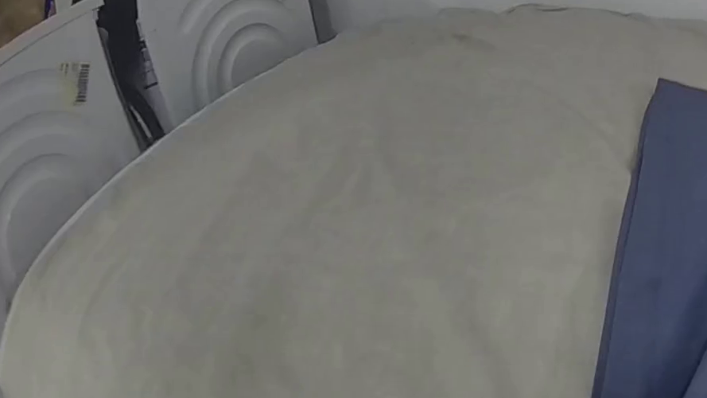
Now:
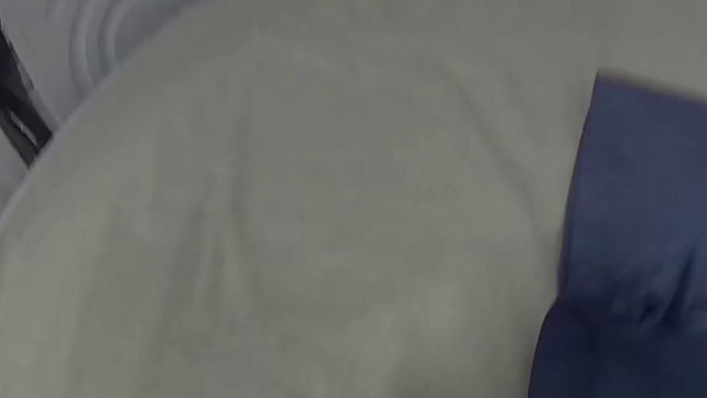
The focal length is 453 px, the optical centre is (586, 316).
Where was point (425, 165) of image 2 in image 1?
[535, 121]
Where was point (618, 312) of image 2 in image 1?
[673, 182]
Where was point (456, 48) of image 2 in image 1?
[550, 72]
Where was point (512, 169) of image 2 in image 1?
[598, 124]
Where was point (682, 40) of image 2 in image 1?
out of view
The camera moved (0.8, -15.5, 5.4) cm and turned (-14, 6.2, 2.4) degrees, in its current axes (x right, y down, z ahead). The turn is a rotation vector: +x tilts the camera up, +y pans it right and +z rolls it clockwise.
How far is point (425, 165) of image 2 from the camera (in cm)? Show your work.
In image 1: (535, 121)
Lens distortion: too large to triangulate
Depth ≈ 25.0 cm
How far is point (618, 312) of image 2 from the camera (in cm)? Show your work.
In image 1: (673, 182)
Lens distortion: small
Corrected for the turn = (673, 182) rotated by (14, -6.2, -2.4) degrees = (621, 50)
Shift in y = 50 - 312 = -262 px
Pixels from centre = 50 - 316 = -266 px
Depth = (focal length * move down - pixels from centre * move ahead) / shift = (453 * (-15.5) - (-266) * 5.4) / (-262) = (-7021.5 - (-1436.4)) / (-262) = -5585.1 / (-262) = 21.3 cm
